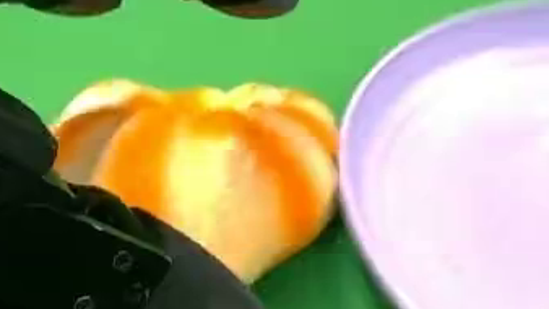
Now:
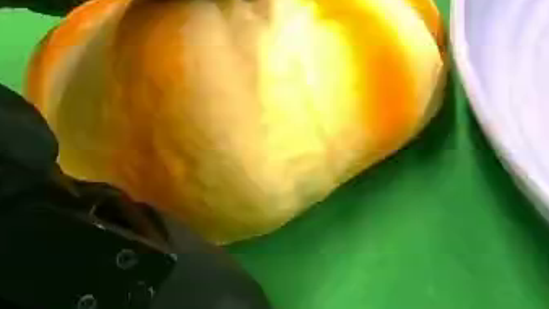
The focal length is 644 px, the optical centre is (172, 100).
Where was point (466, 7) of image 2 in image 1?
[352, 129]
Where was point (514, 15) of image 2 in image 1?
[390, 134]
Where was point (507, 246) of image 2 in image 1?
[367, 308]
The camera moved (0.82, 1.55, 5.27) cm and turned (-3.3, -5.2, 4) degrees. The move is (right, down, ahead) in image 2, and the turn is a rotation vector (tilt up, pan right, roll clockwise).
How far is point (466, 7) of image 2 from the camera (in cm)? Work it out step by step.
In image 1: (352, 129)
Lens distortion: small
With the camera's turn undone = (352, 129) rotated by (3.3, 5.2, -4) degrees = (417, 77)
Shift in y = 77 - 7 = 70 px
Pixels from centre = 77 - 100 = -23 px
Depth = (focal length * move down - pixels from centre * move ahead) / shift = (644 * 1.55 - (-23) * 5.27) / 70 = (998.2 - (-121.21)) / 70 = 1119.41 / 70 = 16.0 cm
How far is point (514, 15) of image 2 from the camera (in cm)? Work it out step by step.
In image 1: (390, 134)
Lens distortion: small
With the camera's turn undone = (390, 134) rotated by (3.3, 5.2, -4) degrees = (458, 80)
Shift in y = 80 - 15 = 65 px
Pixels from centre = 80 - 100 = -20 px
Depth = (focal length * move down - pixels from centre * move ahead) / shift = (644 * 1.55 - (-20) * 5.27) / 65 = (998.2 - (-105.4)) / 65 = 1103.6 / 65 = 17.0 cm
